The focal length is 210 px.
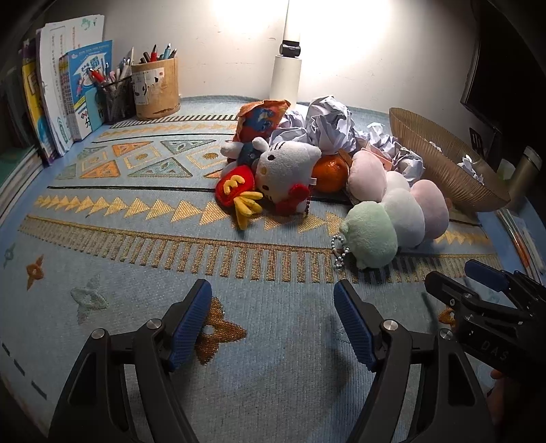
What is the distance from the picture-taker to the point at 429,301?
0.433 feet

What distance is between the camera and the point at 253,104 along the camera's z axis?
0.161 meters

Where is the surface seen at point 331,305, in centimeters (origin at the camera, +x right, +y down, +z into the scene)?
(4.1, 5.2, 12.9)

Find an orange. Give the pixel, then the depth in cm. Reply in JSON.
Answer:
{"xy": [329, 174], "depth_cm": 18.1}

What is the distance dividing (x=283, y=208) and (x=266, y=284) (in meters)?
0.064

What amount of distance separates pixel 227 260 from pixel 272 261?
0.106 ft

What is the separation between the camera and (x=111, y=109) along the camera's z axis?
0.988 feet

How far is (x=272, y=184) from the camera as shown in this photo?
0.162 metres

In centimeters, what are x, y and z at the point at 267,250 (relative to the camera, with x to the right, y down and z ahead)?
(-0.2, 1.7, 15.4)

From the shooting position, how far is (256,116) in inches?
6.75

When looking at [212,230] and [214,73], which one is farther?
[214,73]

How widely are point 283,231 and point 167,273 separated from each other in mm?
95

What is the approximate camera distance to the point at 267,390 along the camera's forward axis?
0.091 metres

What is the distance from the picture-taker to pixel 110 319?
102 millimetres

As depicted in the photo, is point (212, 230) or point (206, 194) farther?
point (206, 194)

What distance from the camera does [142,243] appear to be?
0.478 feet

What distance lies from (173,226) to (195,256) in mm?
37

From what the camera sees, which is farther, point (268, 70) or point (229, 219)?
point (268, 70)
